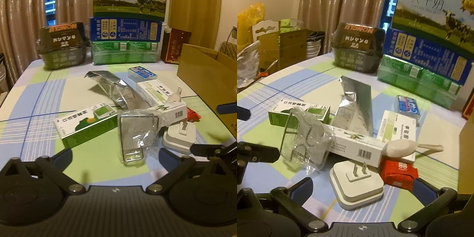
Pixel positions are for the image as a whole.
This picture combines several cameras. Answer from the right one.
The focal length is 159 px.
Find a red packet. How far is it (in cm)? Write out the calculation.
Pixel: (398, 172)
Endpoints: (395, 186), (402, 162)
Size in the image = sqrt((402 - 395)^2 + (186 - 162)^2) = 25 px
Real size ≈ 3.8 cm
Distance from the camera = focal length * real size / size in the image = 159 * 3.8 / 25 = 24.2 cm
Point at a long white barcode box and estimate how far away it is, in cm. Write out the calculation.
Pixel: (359, 146)
Endpoints: (332, 138), (382, 155)
Size in the image = sqrt((382 - 332)^2 + (155 - 138)^2) = 53 px
Real size ≈ 7.1 cm
Distance from the camera = focal length * real size / size in the image = 159 * 7.1 / 53 = 21.3 cm
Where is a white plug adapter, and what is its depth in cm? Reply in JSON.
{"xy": [357, 183], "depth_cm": 19.3}
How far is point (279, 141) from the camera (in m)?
0.255
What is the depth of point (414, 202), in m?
0.215
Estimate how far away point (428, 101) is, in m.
0.463
